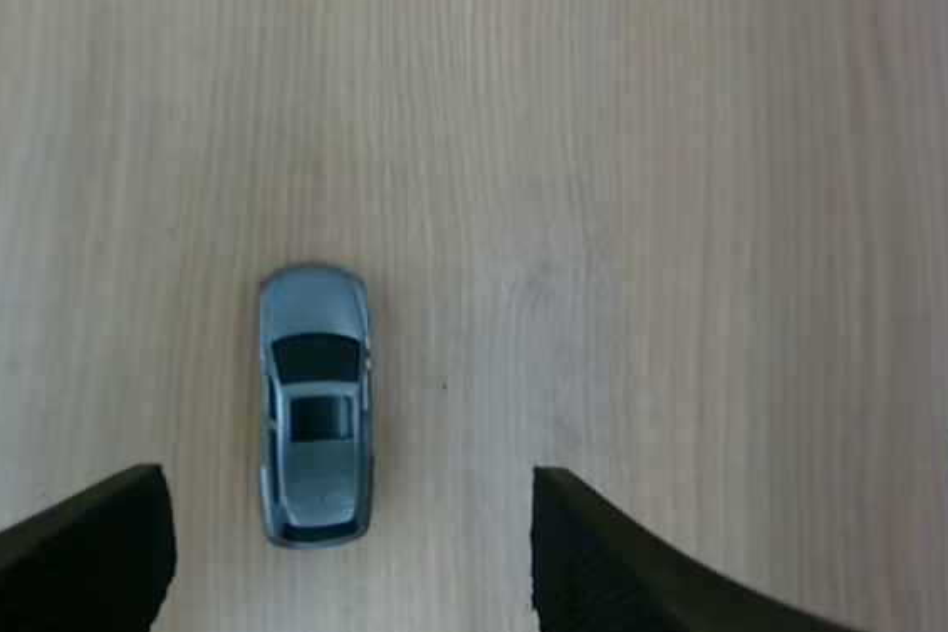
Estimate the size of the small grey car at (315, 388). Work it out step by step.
Actual span ≈ 6.5 cm
Edge pixels: (314, 265), (317, 545)
Span in the image = √((317 − 314)² + (545 − 265)²) = 280 px
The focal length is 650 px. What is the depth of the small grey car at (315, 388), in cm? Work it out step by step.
Depth = focal length × actual span / span in the image = 650 × 6.5 / 280 = 15.1 cm
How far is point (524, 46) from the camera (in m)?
0.18
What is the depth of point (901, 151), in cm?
20.3
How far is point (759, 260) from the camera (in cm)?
19.2
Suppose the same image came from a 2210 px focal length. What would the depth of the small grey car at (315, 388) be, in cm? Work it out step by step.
Depth = focal length × actual span / span in the image = 2210 × 6.5 / 280 = 51.3 cm
